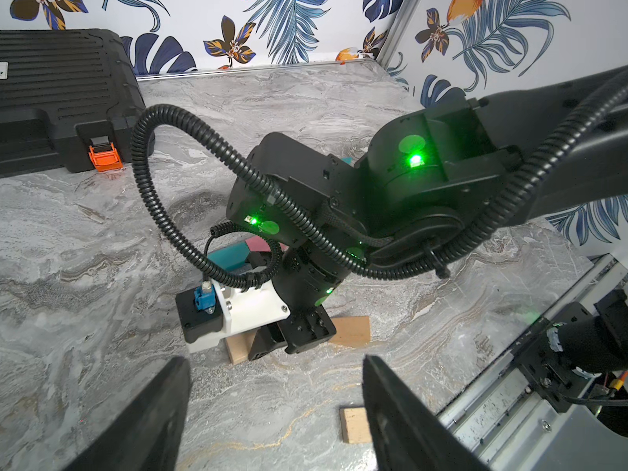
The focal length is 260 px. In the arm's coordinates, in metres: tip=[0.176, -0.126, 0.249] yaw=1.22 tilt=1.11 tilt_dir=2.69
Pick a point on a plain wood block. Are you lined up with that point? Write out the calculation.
Plain wood block: at (237, 352)
Spot straight below the gripper: (233, 408)
Offset right in the image ≈ -0.002 m
Offset up in the image ≈ 0.047 m
Image right, in the arm's axes = (cos(yaw), sin(yaw)) = (cos(1.22), sin(1.22)) = (0.344, 0.939)
Image up, in the arm's axes = (-sin(yaw), cos(yaw)) = (-0.939, 0.344)
Move = offset right × image right + offset up × image up = -0.002 × (0.344, 0.939) + 0.047 × (-0.939, 0.344) = (-0.045, 0.014) m
New position = tip + move = (0.176, -0.126) + (-0.045, 0.014) = (0.131, -0.112) m
Length of the move = √((-0.045)² + 0.014²) = 0.047 m
Lined up (within 0.02 m)? 0.047 ≥ 0.02, so no
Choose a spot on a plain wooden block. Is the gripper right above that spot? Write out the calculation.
Plain wooden block: at (355, 424)
Spot straight below the gripper: (233, 408)
Offset right in the image ≈ 0.137 m
Offset up in the image ≈ -0.014 m
Image right, in the arm's axes = (cos(yaw), sin(yaw)) = (cos(1.22), sin(1.22)) = (0.344, 0.939)
Image up, in the arm's axes = (-sin(yaw), cos(yaw)) = (-0.939, 0.344)
Move = offset right × image right + offset up × image up = 0.137 × (0.344, 0.939) + (-0.014) × (-0.939, 0.344) = (0.060, 0.124) m
New position = tip + move = (0.176, -0.126) + (0.060, 0.124) = (0.236, -0.002) m
Length of the move = √(0.060² + 0.124²) = 0.138 m
Lined up (within 0.02 m)? 0.138 ≥ 0.02, so no
